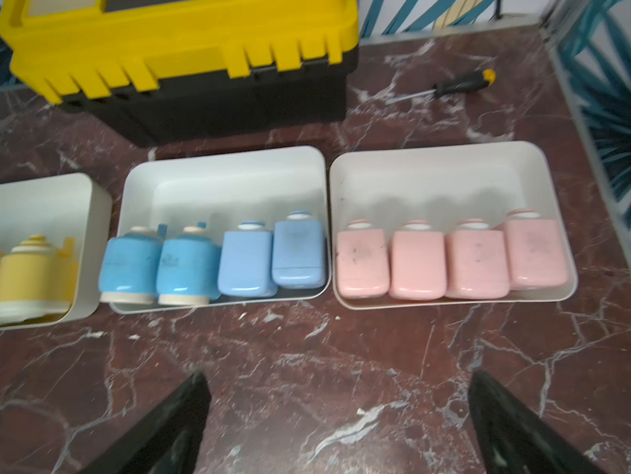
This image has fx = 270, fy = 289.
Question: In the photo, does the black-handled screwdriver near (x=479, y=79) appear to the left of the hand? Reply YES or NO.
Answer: NO

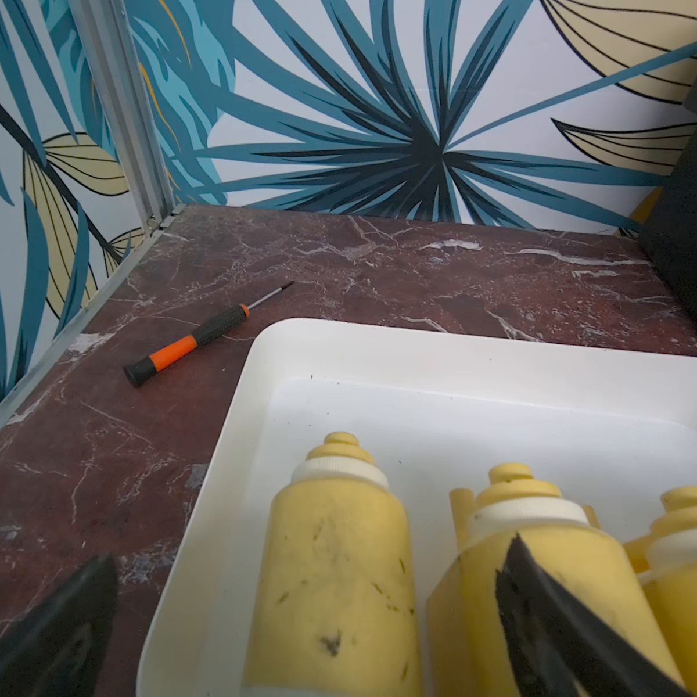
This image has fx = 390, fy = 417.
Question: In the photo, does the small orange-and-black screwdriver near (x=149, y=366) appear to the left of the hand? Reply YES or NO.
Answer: YES

